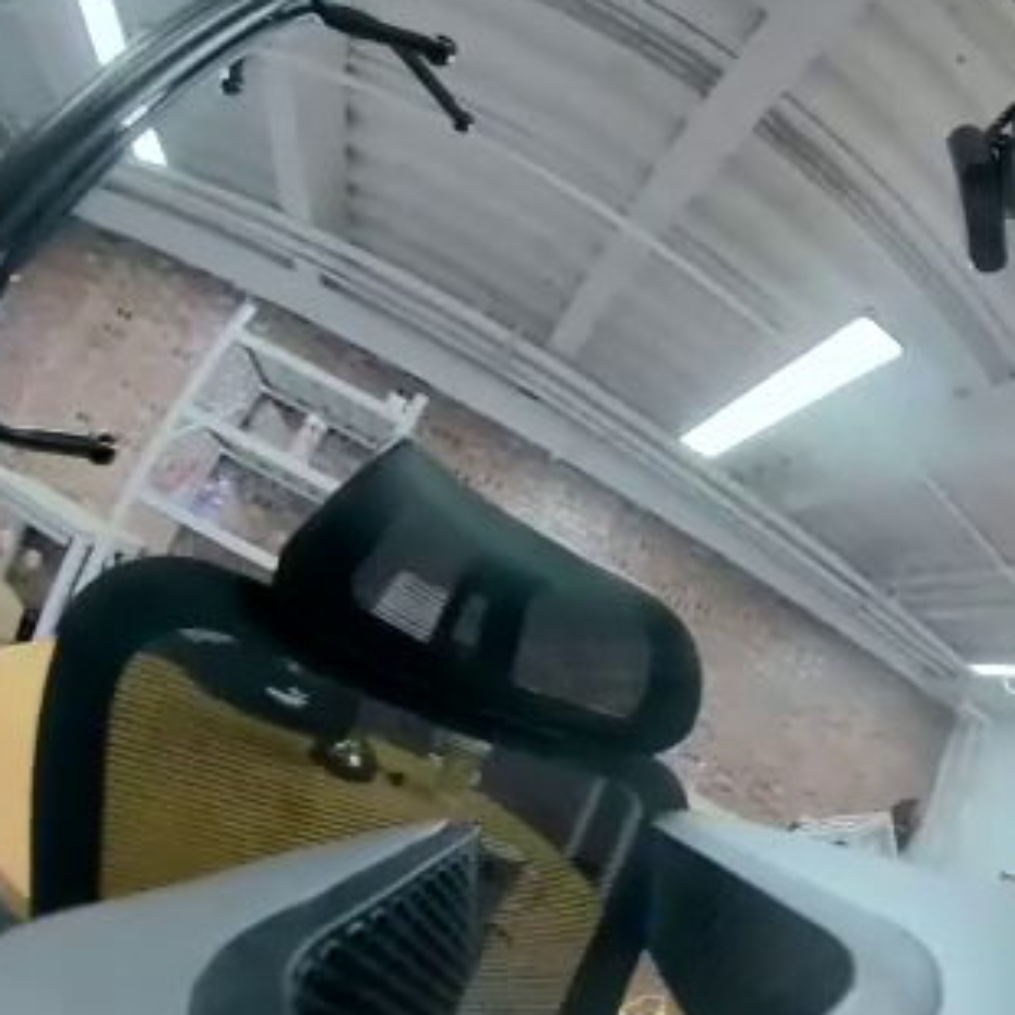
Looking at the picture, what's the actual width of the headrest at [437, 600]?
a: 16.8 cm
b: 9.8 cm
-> a
